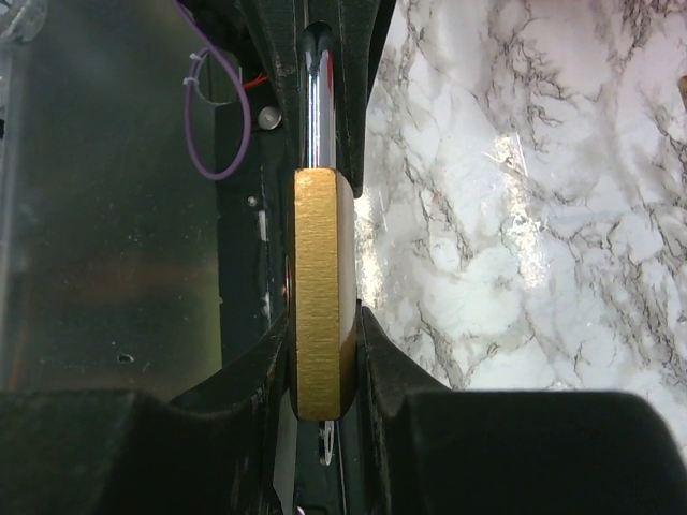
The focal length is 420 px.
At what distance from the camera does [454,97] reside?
435 mm

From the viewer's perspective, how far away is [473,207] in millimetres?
409

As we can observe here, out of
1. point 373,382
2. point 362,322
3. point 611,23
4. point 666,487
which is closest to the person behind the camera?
point 666,487

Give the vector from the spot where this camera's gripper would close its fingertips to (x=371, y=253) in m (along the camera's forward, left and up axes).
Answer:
(0.284, -0.032, 0.026)

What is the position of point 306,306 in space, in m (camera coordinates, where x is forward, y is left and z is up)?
(0.088, 0.008, -0.010)

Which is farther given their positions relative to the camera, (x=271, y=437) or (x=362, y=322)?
(x=362, y=322)

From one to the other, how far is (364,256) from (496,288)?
0.132 meters

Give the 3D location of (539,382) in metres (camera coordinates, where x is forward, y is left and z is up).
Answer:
(0.365, -0.168, -0.107)

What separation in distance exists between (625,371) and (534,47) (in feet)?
1.040

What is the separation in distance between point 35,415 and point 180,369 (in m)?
0.486

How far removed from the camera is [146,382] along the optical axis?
1.601ft

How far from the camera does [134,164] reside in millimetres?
555

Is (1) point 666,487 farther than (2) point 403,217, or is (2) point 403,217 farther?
(2) point 403,217

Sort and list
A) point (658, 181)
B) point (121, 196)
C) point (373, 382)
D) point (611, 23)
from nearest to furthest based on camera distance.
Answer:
point (373, 382)
point (658, 181)
point (611, 23)
point (121, 196)

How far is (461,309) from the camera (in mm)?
396

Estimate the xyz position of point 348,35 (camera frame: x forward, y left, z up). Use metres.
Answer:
(0.104, 0.000, 0.056)

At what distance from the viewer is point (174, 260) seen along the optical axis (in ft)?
1.663

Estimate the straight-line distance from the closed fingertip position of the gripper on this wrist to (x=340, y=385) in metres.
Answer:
0.064

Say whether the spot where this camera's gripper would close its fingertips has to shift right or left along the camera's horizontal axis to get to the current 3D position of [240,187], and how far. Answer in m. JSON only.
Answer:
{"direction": "left", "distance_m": 0.117}

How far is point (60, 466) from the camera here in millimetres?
31

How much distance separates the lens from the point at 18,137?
2.105 ft

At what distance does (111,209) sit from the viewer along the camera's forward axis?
55.4 centimetres

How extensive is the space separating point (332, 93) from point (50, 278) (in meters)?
0.612

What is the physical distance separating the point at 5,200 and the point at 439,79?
25.36 inches

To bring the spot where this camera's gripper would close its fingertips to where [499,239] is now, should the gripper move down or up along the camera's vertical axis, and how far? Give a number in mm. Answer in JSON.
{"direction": "up", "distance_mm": 38}

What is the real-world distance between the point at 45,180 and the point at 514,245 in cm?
63.9

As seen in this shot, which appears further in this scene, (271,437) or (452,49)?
(452,49)
